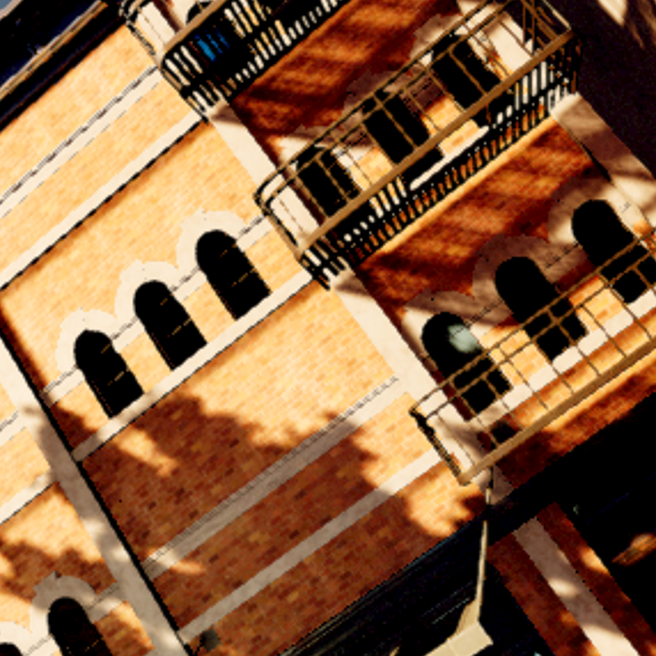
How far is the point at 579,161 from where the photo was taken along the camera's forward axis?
800cm

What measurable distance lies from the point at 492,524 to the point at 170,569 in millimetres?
3701

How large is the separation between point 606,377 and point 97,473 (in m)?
5.90

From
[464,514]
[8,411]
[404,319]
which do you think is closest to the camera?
[464,514]

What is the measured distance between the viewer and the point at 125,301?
9.05 meters

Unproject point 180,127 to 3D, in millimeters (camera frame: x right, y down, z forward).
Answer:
(-1801, -2399, 9226)

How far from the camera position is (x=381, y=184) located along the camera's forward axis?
7.02 m

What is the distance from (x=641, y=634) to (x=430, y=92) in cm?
618

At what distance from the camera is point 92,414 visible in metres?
8.90

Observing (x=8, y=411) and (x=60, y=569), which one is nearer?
(x=60, y=569)

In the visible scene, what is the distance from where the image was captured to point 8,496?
29.5 ft

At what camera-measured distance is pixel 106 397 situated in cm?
909

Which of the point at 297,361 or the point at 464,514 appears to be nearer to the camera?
the point at 464,514

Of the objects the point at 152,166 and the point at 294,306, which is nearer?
the point at 294,306

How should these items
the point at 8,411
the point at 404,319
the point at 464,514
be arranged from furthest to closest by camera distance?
1. the point at 8,411
2. the point at 404,319
3. the point at 464,514

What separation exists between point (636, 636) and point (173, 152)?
7.52m

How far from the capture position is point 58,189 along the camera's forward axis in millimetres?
9615

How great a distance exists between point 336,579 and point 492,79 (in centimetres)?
587

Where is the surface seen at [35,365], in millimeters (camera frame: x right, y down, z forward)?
(-3662, 508, 9226)

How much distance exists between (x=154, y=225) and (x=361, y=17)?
347 centimetres

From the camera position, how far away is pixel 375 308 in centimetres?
809

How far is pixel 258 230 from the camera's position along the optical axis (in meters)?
8.78

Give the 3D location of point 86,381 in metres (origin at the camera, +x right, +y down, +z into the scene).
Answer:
(-2.97, 0.69, 9.01)
